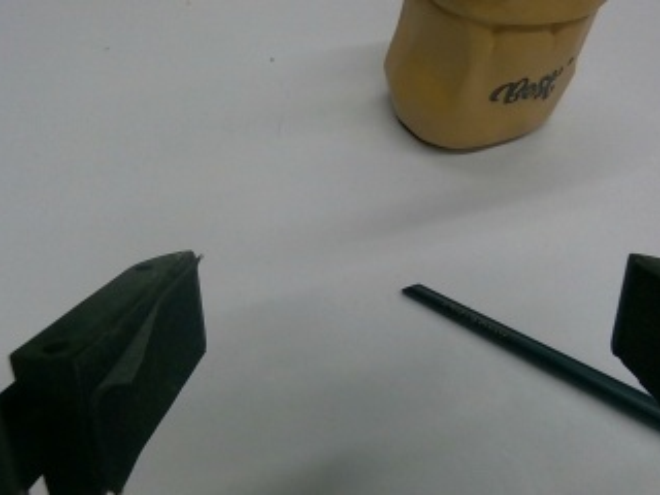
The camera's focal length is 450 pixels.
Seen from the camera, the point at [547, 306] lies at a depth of 15.5 centimeters.
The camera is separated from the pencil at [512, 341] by 14.6 centimeters.
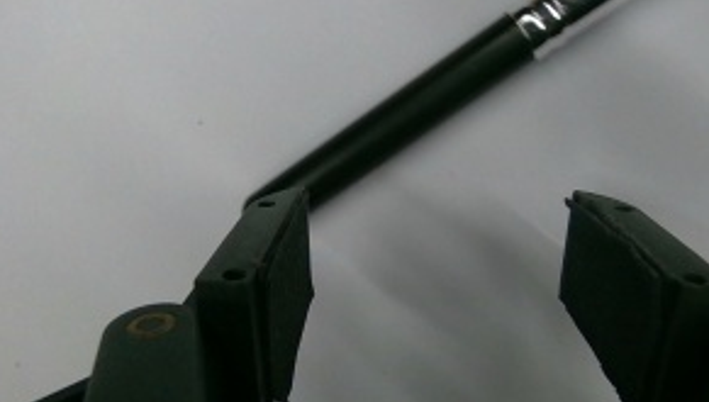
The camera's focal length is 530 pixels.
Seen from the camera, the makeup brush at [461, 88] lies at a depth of 11.3 centimeters.
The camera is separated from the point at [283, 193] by 11.8 centimeters.
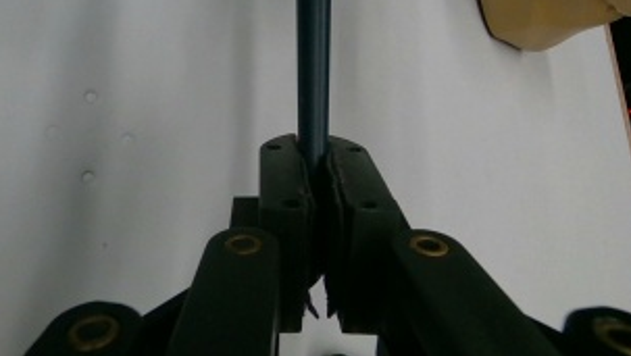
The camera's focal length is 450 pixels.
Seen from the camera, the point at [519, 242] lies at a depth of 25.8 centimeters.
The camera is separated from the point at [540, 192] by 28.7 centimeters.
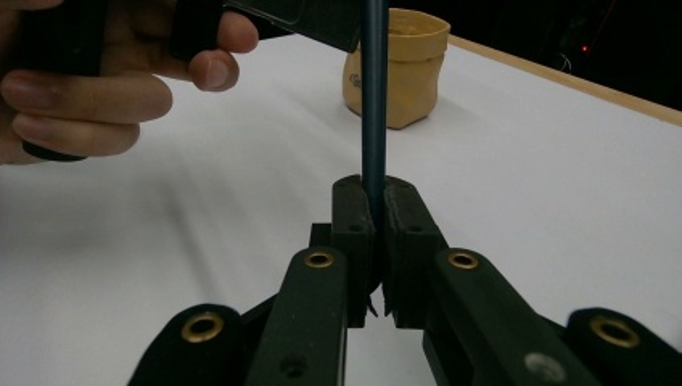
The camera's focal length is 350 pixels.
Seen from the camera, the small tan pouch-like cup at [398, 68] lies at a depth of 26.4 centimeters.
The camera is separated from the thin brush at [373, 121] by 8.0 centimeters.
